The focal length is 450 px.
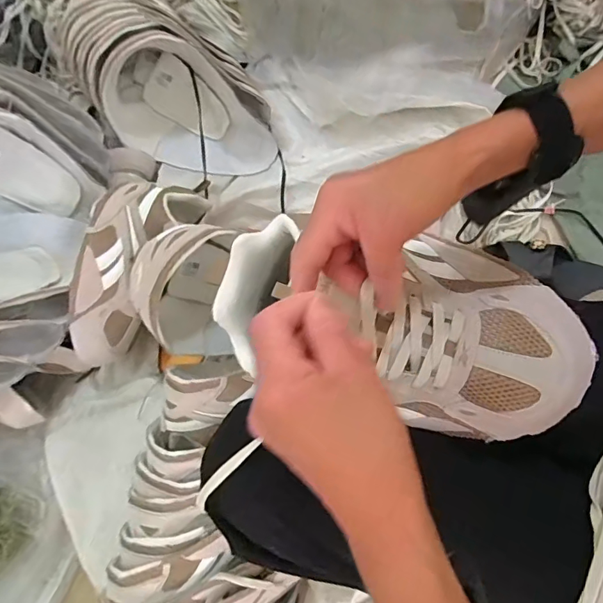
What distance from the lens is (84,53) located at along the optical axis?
707mm

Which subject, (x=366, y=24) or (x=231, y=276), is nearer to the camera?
(x=231, y=276)

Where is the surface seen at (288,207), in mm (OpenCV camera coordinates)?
(-9, -152, 731)

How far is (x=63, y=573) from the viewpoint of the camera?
0.70 metres

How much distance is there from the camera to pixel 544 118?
23.0 centimetres

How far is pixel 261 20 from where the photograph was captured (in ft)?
2.55

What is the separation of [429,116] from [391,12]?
0.16 meters

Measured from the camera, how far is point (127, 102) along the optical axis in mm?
797

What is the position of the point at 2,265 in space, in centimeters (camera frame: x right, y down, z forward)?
(-36.4, -4.7, 65.1)

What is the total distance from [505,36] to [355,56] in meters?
0.26

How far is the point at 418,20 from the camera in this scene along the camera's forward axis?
663 mm

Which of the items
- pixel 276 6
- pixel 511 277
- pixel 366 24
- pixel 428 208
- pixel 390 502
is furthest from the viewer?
pixel 276 6

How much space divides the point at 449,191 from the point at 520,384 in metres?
0.14

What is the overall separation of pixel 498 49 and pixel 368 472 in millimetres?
802

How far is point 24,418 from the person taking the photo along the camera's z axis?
68.9 cm

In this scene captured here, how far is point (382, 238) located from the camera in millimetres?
247

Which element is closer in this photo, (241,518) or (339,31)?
(241,518)

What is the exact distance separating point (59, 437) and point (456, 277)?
0.63 metres

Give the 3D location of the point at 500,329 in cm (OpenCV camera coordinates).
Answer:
(14.0, 1.9, 29.1)

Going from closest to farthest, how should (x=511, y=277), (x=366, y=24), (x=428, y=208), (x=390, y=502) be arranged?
1. (x=390, y=502)
2. (x=428, y=208)
3. (x=511, y=277)
4. (x=366, y=24)

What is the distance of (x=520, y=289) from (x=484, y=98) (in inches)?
21.82

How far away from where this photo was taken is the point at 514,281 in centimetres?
31.0
